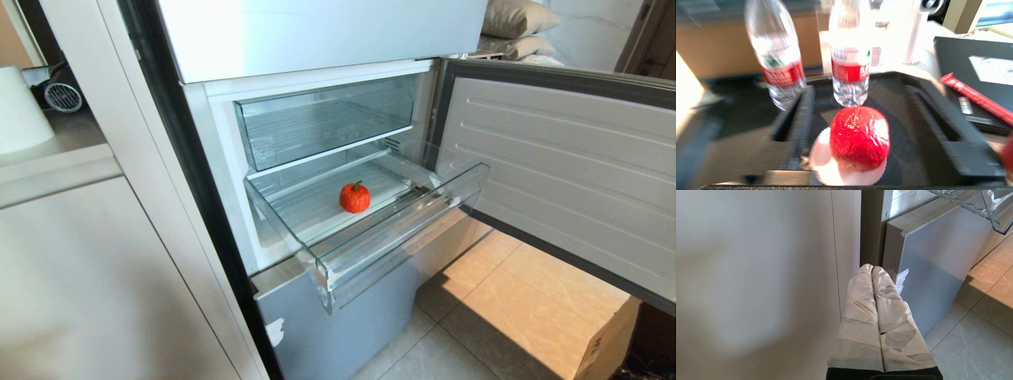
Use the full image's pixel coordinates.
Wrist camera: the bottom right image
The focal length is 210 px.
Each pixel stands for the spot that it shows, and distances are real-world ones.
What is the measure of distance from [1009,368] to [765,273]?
1192mm

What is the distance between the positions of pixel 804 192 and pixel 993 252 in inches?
68.77

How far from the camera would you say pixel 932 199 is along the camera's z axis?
50.0 cm

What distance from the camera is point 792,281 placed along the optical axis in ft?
1.200

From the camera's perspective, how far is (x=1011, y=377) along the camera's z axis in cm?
94.5

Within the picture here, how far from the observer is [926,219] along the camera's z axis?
425 millimetres

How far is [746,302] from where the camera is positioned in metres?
0.326

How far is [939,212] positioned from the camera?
450 mm

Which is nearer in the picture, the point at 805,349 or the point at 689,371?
the point at 689,371

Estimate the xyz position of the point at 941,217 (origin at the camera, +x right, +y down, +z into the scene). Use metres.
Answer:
(0.208, -0.145, 0.446)

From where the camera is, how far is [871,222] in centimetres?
42.5

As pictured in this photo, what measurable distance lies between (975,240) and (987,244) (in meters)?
0.624

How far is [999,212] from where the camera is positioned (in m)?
0.343

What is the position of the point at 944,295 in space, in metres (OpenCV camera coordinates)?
(0.422, 0.043, 0.874)

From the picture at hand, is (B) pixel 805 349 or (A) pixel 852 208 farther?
(B) pixel 805 349

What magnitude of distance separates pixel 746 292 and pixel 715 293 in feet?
0.131
